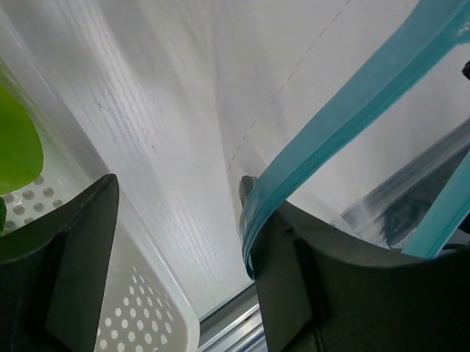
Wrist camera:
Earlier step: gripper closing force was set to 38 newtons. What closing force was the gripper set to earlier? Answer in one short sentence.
The gripper closing force was set to 38 newtons.
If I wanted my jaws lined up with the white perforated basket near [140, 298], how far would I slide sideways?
left: 1.3 in
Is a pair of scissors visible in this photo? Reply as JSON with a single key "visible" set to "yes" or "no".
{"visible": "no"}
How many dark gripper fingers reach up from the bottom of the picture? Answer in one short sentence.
There are two dark gripper fingers.
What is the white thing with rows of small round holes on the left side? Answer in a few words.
A white plastic basket
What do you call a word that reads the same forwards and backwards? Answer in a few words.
A palindrome
